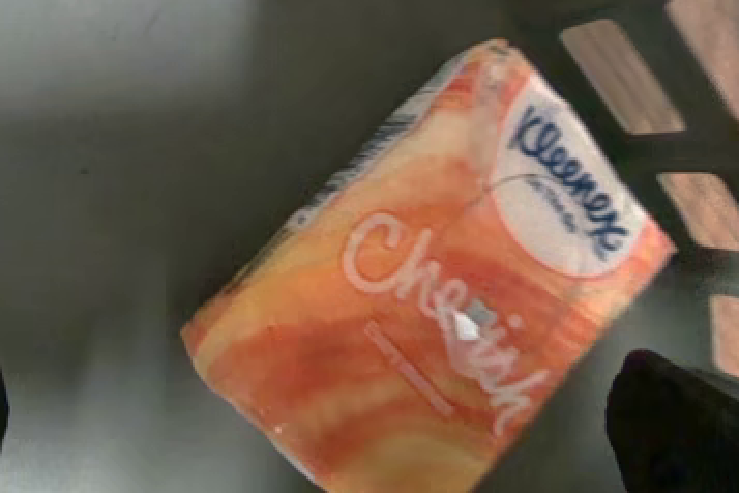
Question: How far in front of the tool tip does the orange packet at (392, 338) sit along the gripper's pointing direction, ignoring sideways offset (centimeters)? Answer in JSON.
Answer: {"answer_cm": 1.1}

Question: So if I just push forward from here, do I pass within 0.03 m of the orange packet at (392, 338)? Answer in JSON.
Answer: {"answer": true}

